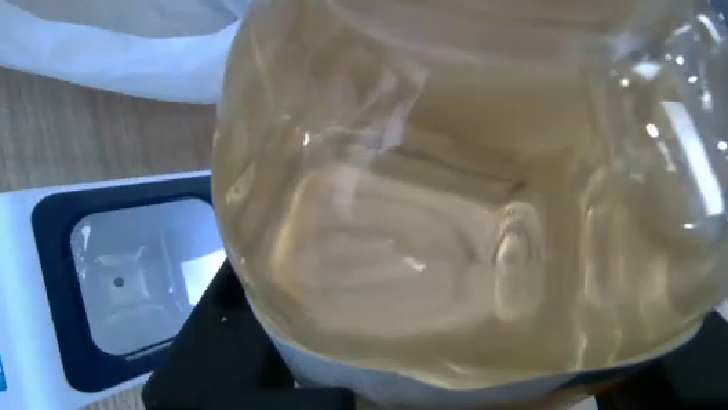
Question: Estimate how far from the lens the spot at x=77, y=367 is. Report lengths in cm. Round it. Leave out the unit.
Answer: 20

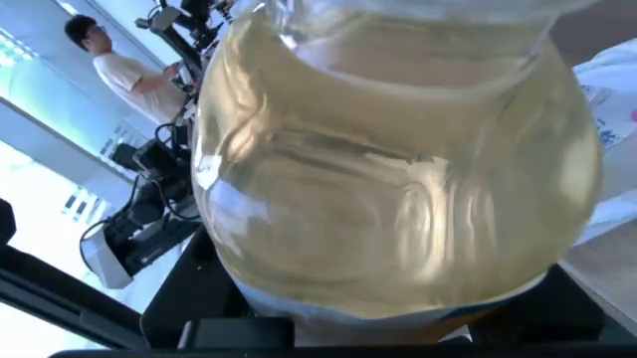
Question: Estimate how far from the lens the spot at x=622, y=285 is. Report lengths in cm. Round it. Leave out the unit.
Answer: 37

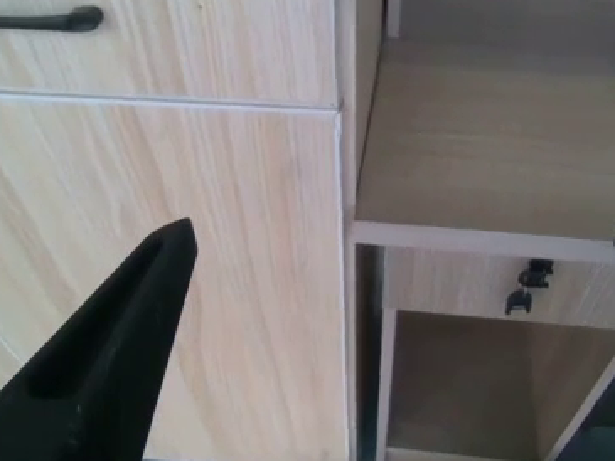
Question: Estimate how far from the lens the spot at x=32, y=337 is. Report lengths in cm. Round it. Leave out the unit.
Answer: 79

